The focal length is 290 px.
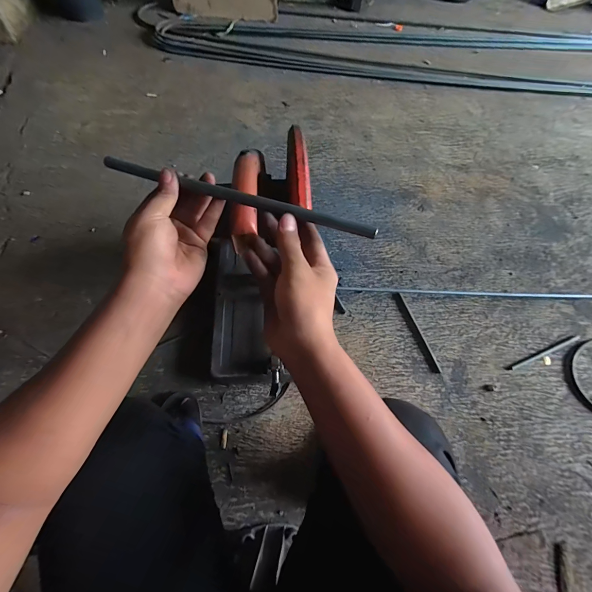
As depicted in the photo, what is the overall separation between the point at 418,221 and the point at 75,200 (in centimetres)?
119.5

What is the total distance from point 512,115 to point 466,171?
465mm

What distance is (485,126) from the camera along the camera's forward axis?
126.5 centimetres

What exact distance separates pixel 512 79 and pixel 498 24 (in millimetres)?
556

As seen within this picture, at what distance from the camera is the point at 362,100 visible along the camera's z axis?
4.279ft

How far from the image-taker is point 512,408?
0.757m

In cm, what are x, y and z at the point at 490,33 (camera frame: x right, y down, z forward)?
(106.6, -143.9, 160.3)

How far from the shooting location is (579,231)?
1.012 metres

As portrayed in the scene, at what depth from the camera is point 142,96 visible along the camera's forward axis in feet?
4.080

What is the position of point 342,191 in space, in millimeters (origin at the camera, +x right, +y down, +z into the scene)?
(170, -381, 1069)

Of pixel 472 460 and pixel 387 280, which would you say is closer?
pixel 472 460

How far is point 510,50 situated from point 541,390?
1734mm

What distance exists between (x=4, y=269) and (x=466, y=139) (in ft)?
5.742

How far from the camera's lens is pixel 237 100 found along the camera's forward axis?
1.244m

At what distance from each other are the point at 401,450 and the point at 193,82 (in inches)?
61.60

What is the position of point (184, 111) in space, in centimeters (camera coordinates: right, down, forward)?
(-45.8, -75.3, 119.5)

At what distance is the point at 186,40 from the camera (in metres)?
1.402

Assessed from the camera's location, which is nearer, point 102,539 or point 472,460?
point 102,539

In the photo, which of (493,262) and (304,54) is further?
(304,54)

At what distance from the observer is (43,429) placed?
9.17 inches

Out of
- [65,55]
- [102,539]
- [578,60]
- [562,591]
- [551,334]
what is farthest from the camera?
[578,60]

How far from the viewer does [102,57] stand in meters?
1.290

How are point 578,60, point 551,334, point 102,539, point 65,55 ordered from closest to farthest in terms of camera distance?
point 102,539
point 551,334
point 65,55
point 578,60
